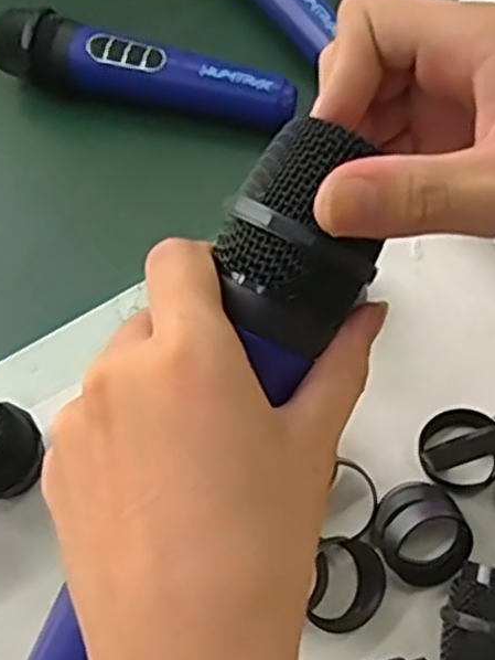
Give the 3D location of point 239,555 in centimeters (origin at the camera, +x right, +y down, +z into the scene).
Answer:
(-0.2, 5.4, 18.1)

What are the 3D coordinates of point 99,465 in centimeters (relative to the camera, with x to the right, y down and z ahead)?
(-3.7, 3.4, 19.4)

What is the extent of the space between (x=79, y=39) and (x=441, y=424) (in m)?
0.33

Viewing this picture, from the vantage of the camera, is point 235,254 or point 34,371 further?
point 34,371

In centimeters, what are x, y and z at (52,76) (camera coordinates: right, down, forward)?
(-12.8, -16.5, 52.1)

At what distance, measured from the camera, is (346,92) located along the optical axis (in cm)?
24.1

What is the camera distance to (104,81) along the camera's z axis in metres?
0.52

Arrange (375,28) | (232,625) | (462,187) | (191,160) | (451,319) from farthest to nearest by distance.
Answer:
(191,160) > (451,319) > (375,28) > (462,187) > (232,625)

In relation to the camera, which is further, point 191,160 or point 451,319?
point 191,160

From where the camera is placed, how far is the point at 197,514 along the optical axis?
0.592ft

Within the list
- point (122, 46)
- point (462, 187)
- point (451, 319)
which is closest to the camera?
point (462, 187)

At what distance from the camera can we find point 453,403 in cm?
42.2

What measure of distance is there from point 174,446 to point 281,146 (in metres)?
0.09

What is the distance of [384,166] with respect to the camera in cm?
20.4

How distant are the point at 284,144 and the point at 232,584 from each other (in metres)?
0.12

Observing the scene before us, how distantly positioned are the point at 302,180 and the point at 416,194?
32mm

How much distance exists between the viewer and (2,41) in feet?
1.70

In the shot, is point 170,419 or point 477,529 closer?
point 170,419

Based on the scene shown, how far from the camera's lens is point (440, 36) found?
0.23m

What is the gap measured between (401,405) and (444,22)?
0.782 feet

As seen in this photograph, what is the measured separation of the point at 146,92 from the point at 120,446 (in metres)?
0.37

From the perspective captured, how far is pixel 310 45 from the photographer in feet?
1.72

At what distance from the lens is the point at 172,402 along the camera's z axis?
0.19m
